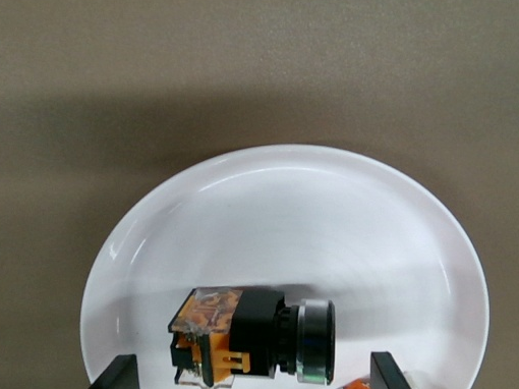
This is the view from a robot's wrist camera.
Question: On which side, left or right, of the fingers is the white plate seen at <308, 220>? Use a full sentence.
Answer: Aligning the TCP with the white plate seen at <308, 220> requires a shift to the right.

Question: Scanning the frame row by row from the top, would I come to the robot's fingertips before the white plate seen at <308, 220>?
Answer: No.

